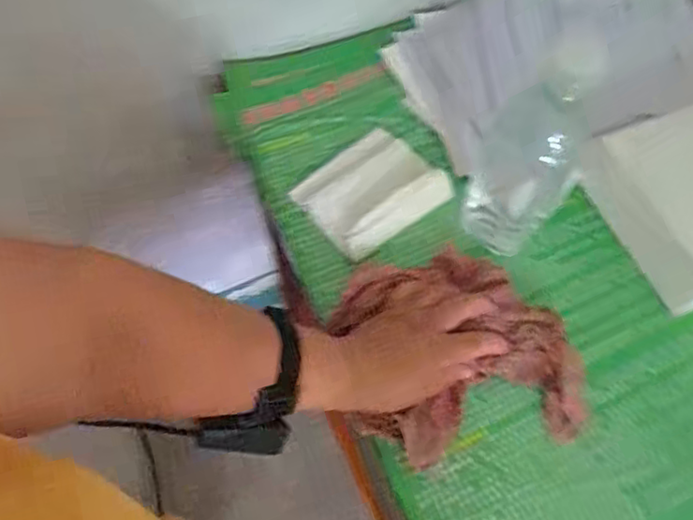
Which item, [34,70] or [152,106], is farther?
[152,106]

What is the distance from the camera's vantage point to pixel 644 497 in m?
0.527

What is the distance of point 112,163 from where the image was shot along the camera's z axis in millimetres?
783

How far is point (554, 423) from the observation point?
549 mm

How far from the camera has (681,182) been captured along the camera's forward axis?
61.8 centimetres

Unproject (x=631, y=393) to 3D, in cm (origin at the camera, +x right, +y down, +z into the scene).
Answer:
(26.0, 12.1, 57.1)

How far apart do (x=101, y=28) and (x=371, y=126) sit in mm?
286

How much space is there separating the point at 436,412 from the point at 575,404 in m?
0.123

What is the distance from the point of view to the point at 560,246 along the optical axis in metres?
0.641

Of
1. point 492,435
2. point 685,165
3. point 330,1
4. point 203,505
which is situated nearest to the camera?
point 492,435

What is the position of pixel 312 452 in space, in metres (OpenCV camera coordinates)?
(-0.068, 0.382, 1.262)

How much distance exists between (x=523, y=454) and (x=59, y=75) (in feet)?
1.857

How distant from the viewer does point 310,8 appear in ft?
2.323

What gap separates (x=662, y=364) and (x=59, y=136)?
67.6 centimetres

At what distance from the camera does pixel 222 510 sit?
1.255 meters

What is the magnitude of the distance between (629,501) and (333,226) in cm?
36.1

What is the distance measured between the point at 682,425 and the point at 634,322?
0.100 meters

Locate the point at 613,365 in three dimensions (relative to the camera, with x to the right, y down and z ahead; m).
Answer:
(0.248, 0.098, 0.581)

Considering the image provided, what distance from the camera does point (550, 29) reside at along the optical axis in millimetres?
759

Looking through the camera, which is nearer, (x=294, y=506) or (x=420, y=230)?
(x=420, y=230)

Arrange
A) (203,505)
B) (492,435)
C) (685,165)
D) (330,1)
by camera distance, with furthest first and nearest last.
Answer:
(203,505) → (330,1) → (685,165) → (492,435)

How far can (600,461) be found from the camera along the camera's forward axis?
543mm
